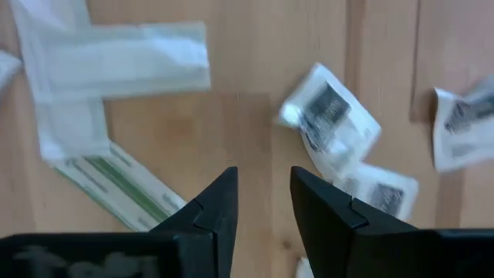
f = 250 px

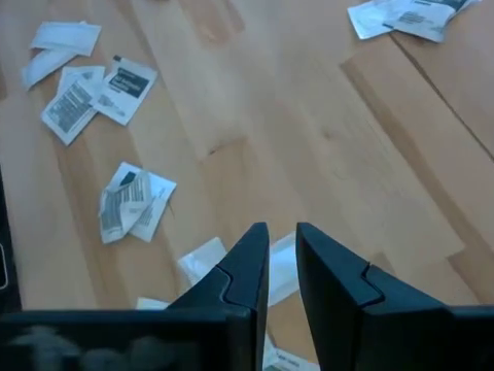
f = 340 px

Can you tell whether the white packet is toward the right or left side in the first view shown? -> right
